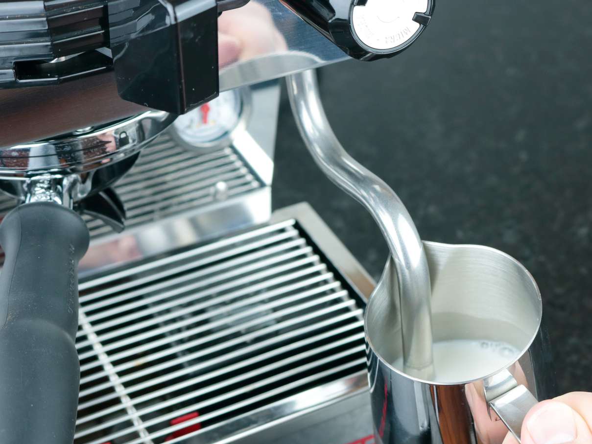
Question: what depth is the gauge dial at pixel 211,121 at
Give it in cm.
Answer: 64.1 centimetres

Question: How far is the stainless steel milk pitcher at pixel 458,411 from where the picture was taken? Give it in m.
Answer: 0.495 metres

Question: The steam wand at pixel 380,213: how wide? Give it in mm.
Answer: 13 millimetres

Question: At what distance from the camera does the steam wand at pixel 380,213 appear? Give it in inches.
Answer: 20.7 inches

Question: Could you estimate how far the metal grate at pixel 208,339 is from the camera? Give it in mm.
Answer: 600 millimetres

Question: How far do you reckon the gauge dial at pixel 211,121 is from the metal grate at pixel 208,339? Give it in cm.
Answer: 11.3 centimetres

